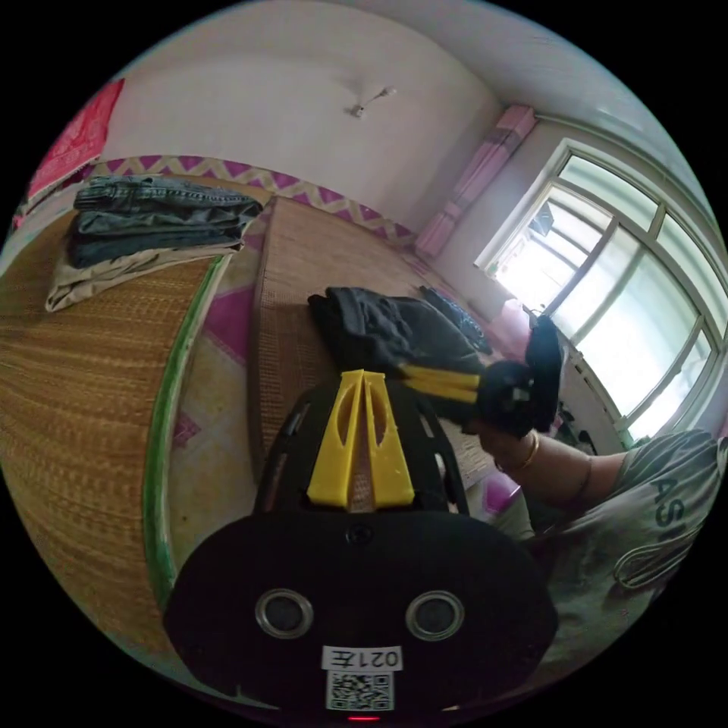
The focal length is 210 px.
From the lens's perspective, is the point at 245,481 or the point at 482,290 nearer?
the point at 245,481

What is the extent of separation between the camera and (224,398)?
215 millimetres

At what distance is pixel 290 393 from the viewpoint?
0.830 feet

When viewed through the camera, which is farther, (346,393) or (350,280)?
(350,280)

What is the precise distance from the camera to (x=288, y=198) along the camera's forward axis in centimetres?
121.2

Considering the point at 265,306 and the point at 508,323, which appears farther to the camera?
the point at 508,323

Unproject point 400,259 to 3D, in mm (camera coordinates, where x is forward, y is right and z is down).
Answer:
(1330, 222, -756)

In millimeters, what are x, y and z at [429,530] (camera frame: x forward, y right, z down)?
(46, 16, 41)

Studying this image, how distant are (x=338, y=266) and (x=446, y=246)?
155.5 cm

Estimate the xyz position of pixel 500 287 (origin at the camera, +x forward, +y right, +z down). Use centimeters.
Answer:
(146.9, 107.1, -67.9)

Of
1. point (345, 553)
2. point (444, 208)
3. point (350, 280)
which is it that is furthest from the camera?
point (444, 208)

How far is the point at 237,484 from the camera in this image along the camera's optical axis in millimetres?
167

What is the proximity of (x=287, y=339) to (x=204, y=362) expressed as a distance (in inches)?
4.89

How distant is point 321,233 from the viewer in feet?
2.76

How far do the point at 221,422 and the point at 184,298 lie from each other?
202 millimetres

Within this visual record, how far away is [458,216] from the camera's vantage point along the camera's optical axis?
1510mm

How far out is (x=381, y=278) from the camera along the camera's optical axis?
0.79 m

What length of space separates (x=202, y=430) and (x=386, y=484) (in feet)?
0.69

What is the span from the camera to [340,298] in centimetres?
33.1

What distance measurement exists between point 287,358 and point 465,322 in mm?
733

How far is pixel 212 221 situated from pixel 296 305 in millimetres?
242

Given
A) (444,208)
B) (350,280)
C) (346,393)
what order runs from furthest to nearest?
(444,208), (350,280), (346,393)

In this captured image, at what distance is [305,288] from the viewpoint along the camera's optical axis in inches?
17.28
